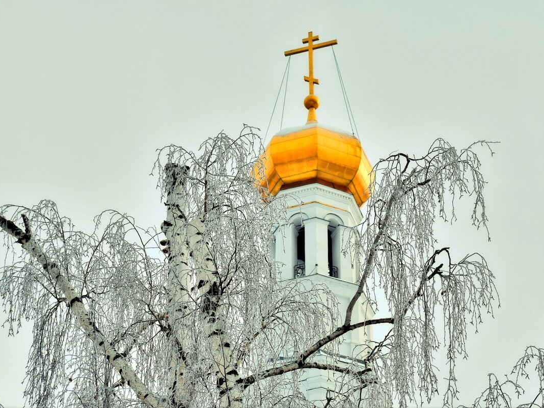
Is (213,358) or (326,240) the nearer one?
(213,358)

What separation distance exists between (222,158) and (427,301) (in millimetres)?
2280

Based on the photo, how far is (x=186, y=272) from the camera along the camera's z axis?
602 inches

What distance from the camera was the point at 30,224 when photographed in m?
15.0

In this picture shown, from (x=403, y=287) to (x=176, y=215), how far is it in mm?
2161

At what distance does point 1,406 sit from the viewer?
529 inches

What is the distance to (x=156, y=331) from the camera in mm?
15079

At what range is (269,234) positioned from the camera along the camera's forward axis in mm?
15305

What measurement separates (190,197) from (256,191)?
1.83ft

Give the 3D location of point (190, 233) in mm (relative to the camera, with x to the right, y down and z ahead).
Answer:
(-656, 239, 15462)

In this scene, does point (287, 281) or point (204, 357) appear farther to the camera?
point (287, 281)

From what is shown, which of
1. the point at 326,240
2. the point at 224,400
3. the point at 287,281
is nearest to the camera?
the point at 224,400

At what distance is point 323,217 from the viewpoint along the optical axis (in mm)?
55498

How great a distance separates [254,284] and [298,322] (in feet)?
3.61

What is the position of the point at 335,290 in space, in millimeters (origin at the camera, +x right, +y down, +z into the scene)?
(1716, 2324, 51373)

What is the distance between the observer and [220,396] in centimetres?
1402

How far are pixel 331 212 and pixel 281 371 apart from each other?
41.3 meters

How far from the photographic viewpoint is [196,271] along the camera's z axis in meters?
15.1

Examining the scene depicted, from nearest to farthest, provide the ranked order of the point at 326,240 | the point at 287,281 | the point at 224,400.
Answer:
the point at 224,400, the point at 287,281, the point at 326,240

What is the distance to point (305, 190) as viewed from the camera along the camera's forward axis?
5622 cm

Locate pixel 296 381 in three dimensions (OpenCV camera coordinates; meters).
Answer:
(0.21, 1.50, 16.17)

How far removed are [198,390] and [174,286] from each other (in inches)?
46.5

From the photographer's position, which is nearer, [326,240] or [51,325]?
[51,325]
